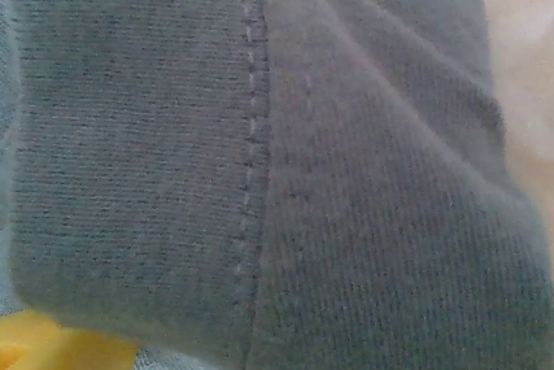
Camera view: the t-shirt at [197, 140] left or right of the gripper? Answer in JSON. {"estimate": "left"}
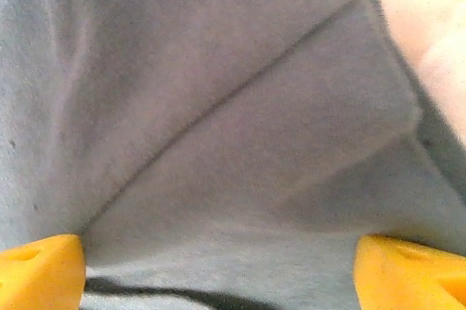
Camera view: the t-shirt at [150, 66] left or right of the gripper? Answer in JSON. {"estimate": "left"}
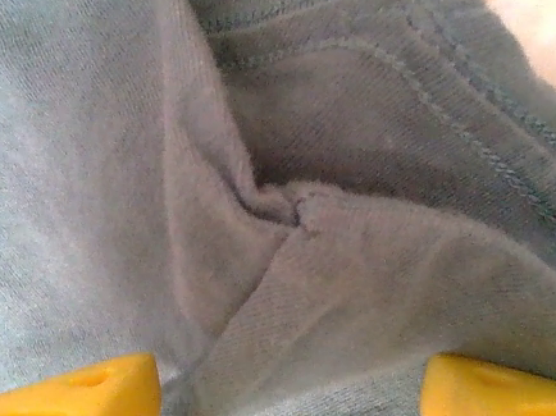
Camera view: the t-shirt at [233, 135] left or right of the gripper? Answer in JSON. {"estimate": "left"}
